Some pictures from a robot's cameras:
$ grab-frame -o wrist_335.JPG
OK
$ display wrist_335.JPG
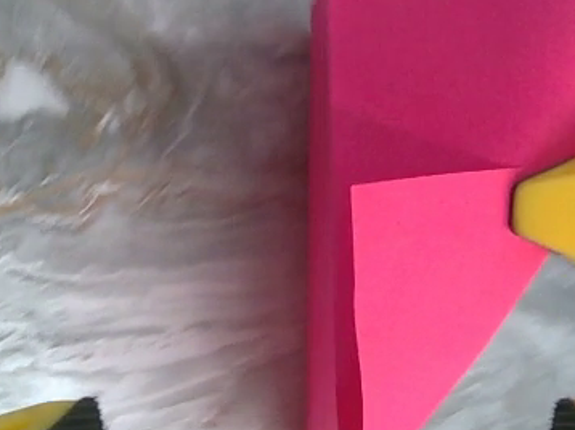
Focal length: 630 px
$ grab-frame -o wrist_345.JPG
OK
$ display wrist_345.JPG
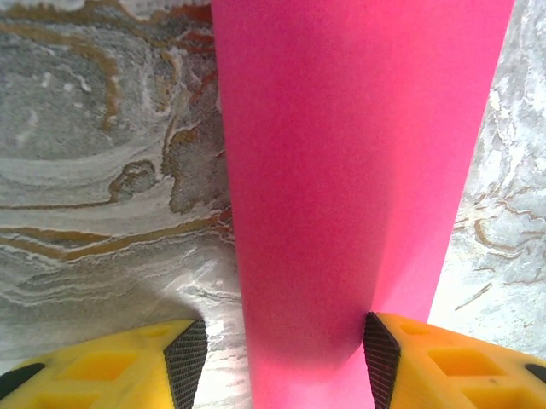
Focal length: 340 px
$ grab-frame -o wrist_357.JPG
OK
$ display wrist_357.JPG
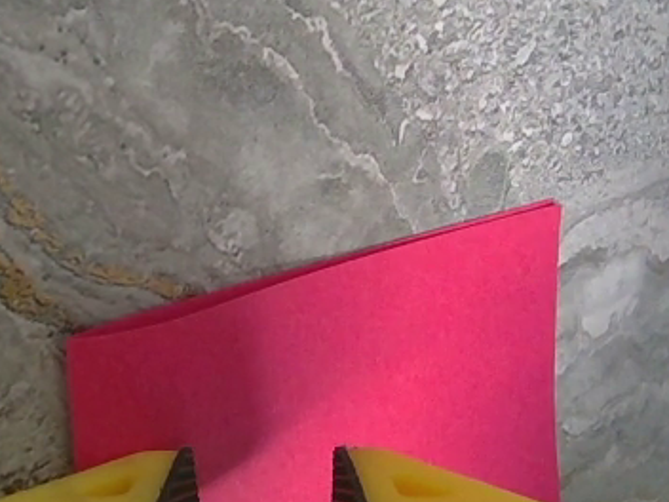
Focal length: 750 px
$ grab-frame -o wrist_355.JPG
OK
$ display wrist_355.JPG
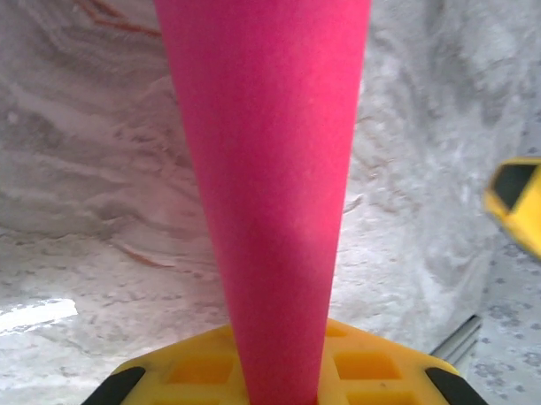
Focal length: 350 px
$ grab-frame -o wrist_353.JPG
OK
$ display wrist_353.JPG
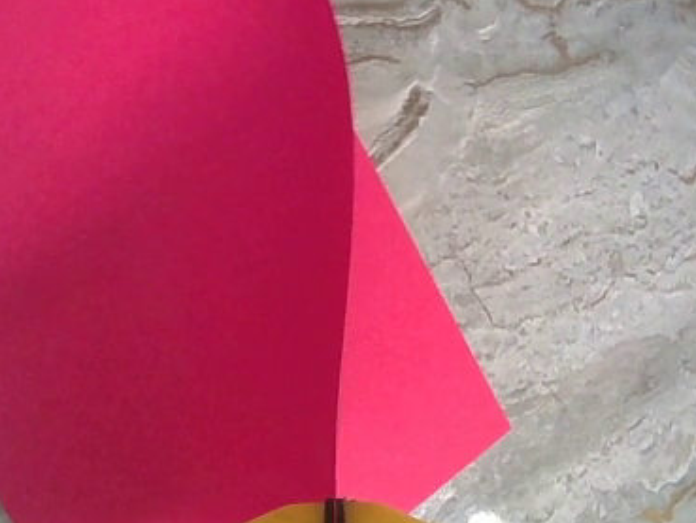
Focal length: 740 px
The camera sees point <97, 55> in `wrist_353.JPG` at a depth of 135 millimetres.
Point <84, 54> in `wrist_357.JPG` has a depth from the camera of 76 millimetres.
